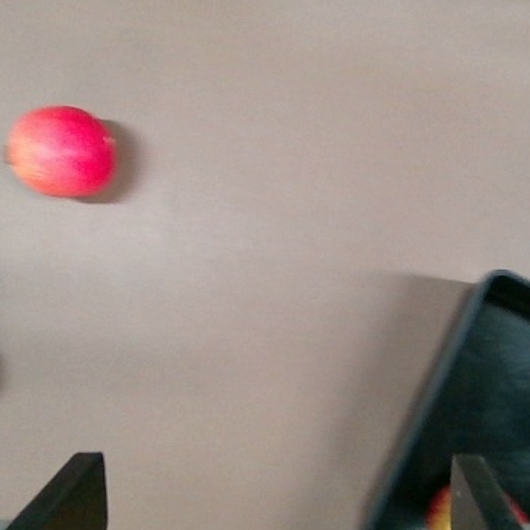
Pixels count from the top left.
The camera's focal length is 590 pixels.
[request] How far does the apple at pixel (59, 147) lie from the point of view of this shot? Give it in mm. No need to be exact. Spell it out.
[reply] Four hundred forty-seven millimetres.
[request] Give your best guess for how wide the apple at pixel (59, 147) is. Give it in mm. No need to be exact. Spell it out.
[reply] Seventy-nine millimetres.
